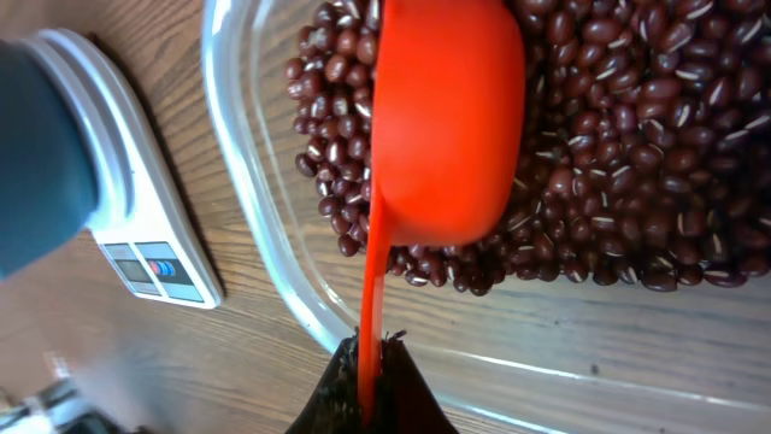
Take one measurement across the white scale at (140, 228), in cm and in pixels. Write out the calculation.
Physical size ≈ 21.3 cm
Edge pixels: (54, 30), (174, 302)
Size in the image = √((174 - 54)² + (302 - 30)²) = 297 px
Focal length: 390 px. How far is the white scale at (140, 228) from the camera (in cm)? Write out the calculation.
Depth = focal length × physical size / size in the image = 390 × 21.3 / 297 = 28.0 cm
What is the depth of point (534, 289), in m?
0.154
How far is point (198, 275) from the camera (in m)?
0.283
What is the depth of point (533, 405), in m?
0.175
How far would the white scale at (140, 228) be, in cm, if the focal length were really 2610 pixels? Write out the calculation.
Depth = focal length × physical size / size in the image = 2610 × 21.3 / 297 = 187.2 cm
